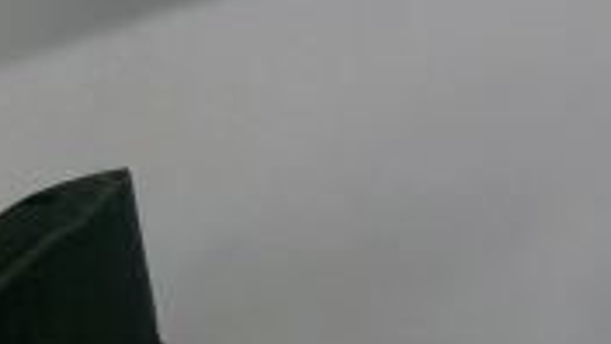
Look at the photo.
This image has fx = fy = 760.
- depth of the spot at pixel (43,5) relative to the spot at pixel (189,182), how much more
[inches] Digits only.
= 2.3
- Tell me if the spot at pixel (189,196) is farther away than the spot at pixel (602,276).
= yes
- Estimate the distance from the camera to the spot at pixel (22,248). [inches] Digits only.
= 3.2
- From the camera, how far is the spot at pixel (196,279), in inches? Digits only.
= 7.0
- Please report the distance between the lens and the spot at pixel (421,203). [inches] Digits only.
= 7.3
